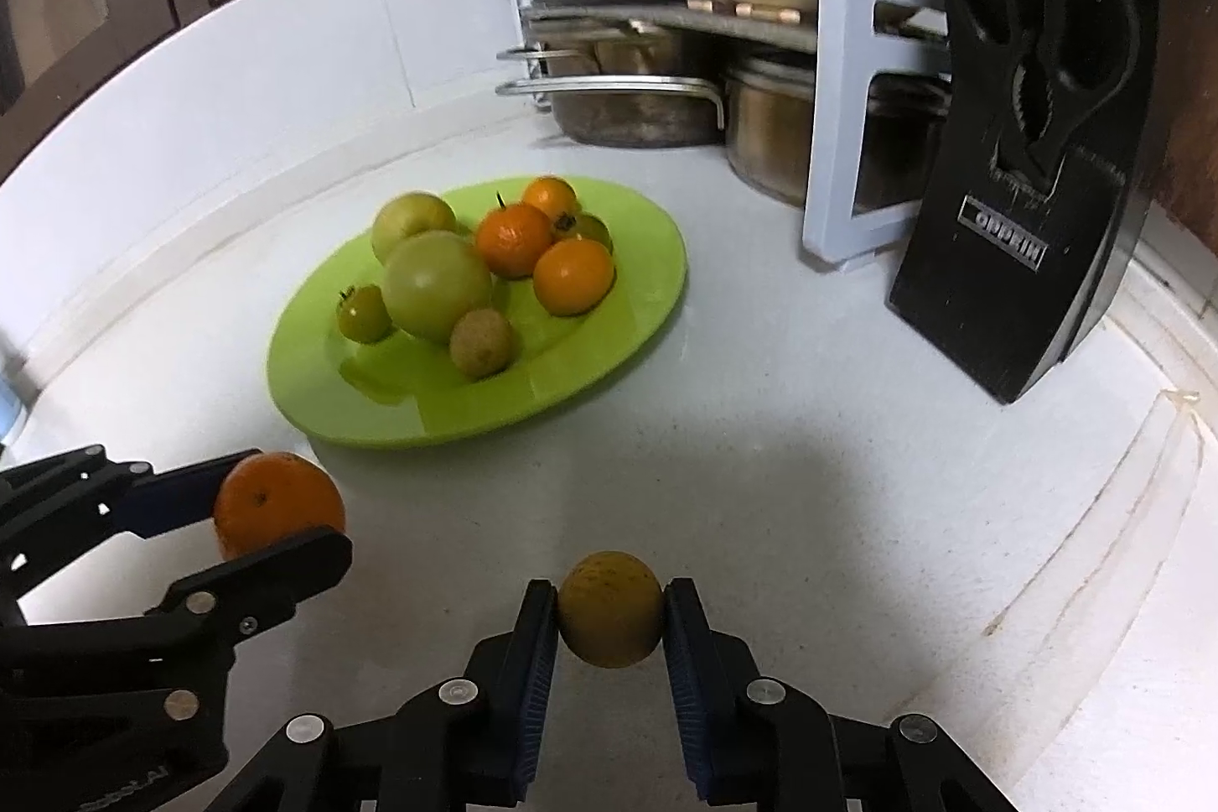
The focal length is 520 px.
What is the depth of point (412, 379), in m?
0.21
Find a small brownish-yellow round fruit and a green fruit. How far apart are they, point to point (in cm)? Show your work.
Small brownish-yellow round fruit: pixel (609, 595), depth: about 10.7 cm
Green fruit: pixel (436, 284), depth: about 19.5 cm
Gap across the image: about 12.2 cm
Depth gap = 19.5 - 10.7 = 8.8 cm
Distance = sqrt(gap across the image^2 + depth gap^2) = sqrt(12.2^2 + 8.8^2) = 15.0 cm
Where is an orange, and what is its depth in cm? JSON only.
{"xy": [273, 497], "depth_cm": 11.6}
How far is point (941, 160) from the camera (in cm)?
15.6
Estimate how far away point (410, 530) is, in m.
0.17
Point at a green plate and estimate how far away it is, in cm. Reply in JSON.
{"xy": [390, 394], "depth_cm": 20.3}
